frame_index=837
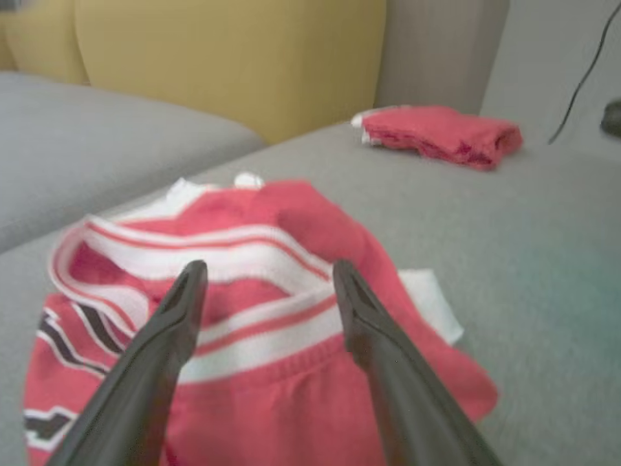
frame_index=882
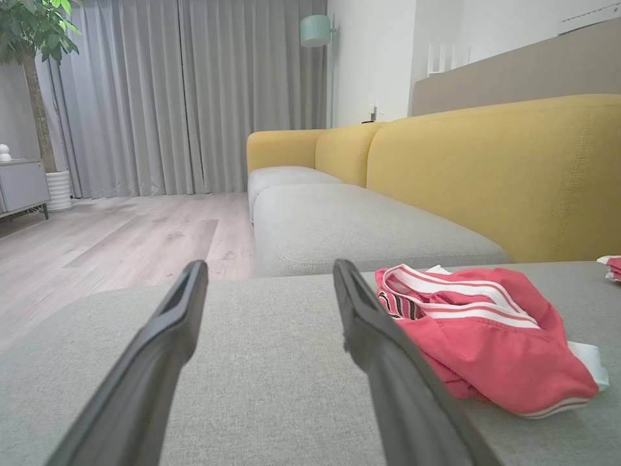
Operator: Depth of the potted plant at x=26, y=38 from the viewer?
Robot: 227.9 centimeters or so.
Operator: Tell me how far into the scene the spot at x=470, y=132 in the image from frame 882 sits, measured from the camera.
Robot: I'd estimate 100.5 centimeters.
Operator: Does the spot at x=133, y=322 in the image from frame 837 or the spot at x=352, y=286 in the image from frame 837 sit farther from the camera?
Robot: It would be the spot at x=133, y=322 in the image from frame 837.
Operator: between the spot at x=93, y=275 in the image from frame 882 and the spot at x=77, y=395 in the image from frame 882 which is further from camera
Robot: The farther one is the spot at x=93, y=275 in the image from frame 882.
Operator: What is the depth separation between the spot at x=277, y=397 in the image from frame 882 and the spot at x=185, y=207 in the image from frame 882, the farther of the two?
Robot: Around 256.2 centimeters, I think.
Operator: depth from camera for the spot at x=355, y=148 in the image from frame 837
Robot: The camera is 42.1 centimeters from the spot at x=355, y=148 in the image from frame 837.
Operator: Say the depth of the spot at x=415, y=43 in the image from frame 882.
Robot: Approximately 184.2 centimeters.
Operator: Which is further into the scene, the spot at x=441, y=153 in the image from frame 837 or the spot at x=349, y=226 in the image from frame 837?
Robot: That would be the spot at x=441, y=153 in the image from frame 837.
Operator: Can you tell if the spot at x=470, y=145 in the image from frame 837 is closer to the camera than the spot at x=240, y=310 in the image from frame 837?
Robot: No
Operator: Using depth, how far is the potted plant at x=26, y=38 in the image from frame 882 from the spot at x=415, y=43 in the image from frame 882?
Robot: Roughly 296.9 centimeters.
